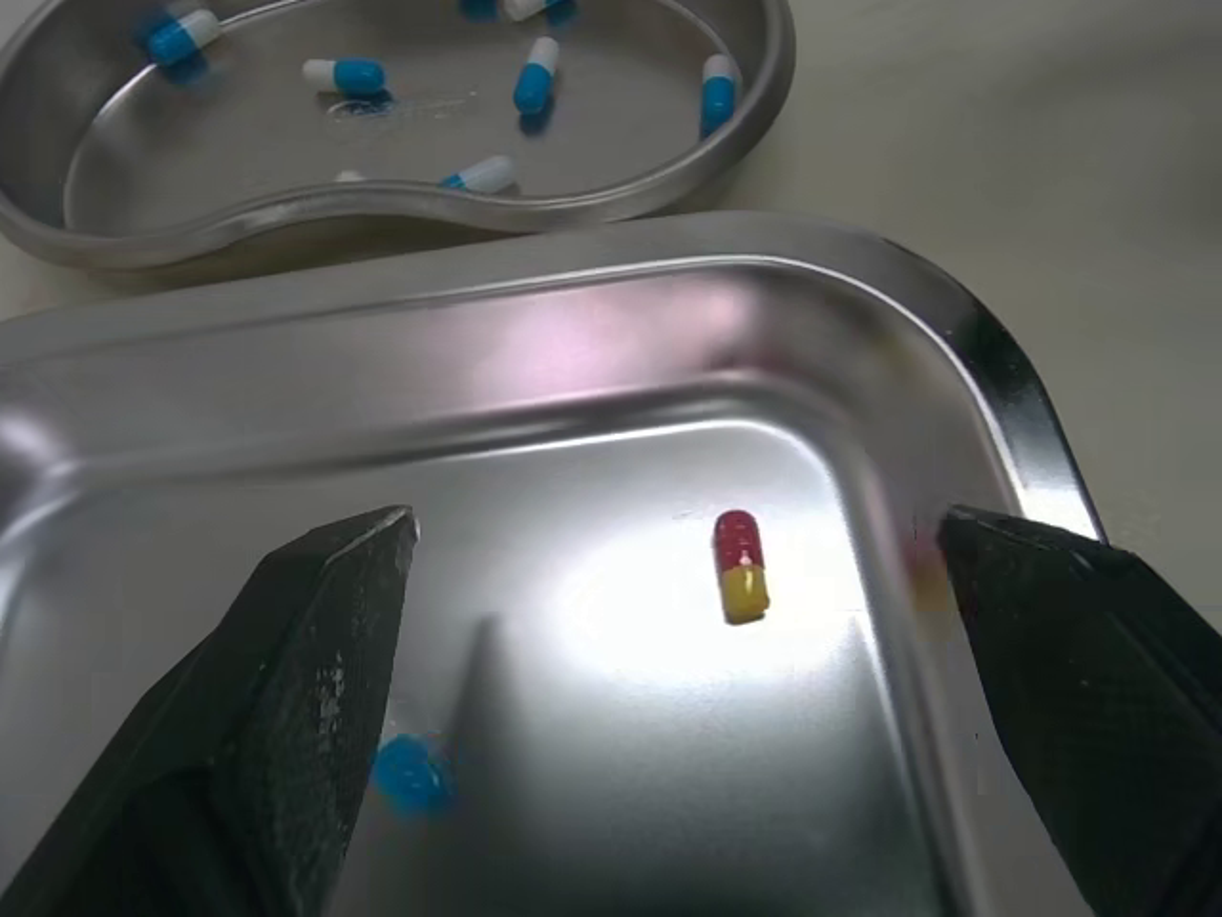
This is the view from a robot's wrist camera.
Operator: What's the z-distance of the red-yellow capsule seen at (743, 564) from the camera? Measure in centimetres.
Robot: 12.8 cm.
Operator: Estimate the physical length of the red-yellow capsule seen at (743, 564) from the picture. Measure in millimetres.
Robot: 19 mm.
